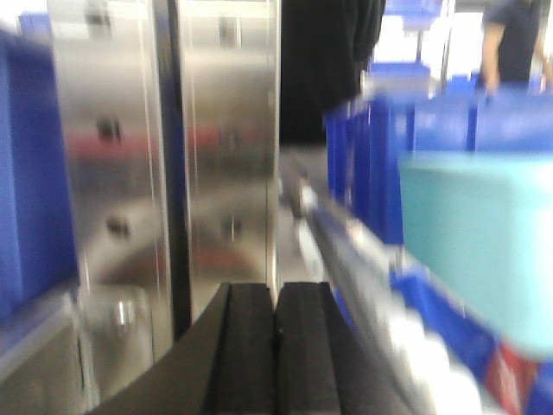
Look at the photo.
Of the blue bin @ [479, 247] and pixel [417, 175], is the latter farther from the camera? Yep
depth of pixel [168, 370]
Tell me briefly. Roughly 7.8cm from the viewpoint.
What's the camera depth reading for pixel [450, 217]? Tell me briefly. Pixel [450, 217] sits about 36.4cm away.
